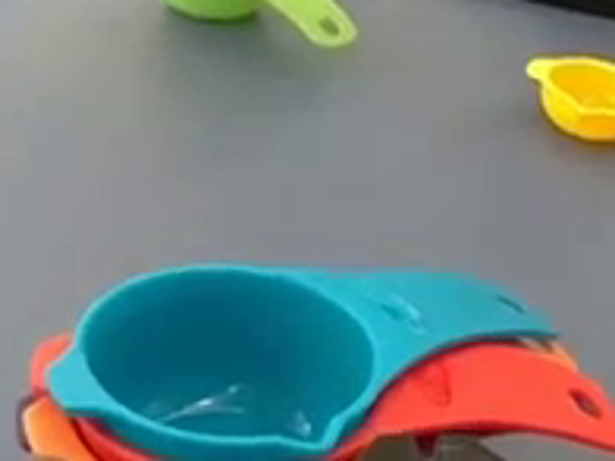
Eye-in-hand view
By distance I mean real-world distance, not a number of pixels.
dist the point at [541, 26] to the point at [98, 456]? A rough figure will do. Roughly 44 centimeters.
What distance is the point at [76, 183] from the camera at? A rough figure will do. 41 centimeters from the camera.
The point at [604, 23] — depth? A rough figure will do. The point at [604, 23] sits about 59 centimeters away.
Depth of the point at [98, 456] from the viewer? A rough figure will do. That's 21 centimeters.
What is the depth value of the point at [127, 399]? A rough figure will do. Roughly 24 centimeters.
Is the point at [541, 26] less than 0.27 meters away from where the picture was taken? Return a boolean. false
